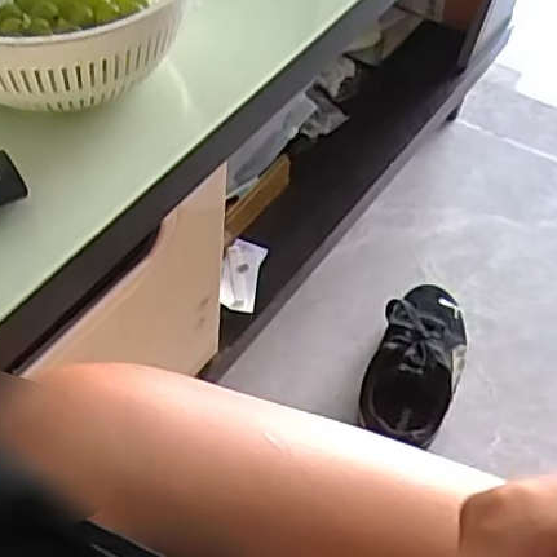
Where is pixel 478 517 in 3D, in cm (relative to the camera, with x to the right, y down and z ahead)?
(6.0, 7.2, 23.5)

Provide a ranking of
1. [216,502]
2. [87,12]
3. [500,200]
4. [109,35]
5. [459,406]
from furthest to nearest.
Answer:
1. [500,200]
2. [459,406]
3. [87,12]
4. [109,35]
5. [216,502]

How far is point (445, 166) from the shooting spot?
1.207 m

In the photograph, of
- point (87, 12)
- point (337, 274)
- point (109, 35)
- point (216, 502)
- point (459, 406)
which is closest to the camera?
point (216, 502)

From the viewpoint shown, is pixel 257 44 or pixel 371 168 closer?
pixel 371 168

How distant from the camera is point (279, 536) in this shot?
0.312 m

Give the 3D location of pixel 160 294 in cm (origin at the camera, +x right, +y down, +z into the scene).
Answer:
(-10.9, 1.4, 69.4)

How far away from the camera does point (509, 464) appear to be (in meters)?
0.837

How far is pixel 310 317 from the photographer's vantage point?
0.957 metres

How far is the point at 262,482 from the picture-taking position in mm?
316

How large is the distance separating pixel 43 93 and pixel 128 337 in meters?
0.333

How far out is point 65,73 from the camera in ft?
1.397

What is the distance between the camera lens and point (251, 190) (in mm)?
811

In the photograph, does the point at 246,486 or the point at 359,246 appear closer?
the point at 246,486

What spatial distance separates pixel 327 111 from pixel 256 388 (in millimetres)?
360

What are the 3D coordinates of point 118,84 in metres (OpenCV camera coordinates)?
(-0.099, -0.120, 0.462)

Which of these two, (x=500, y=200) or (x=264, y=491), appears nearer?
(x=264, y=491)

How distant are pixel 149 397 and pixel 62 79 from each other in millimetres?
210

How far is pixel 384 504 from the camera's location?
1.091 ft

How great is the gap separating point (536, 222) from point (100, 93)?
2.665 ft

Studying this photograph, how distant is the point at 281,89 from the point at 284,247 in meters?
0.403

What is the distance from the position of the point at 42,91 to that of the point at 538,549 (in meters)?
0.355

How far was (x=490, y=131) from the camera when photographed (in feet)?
4.173
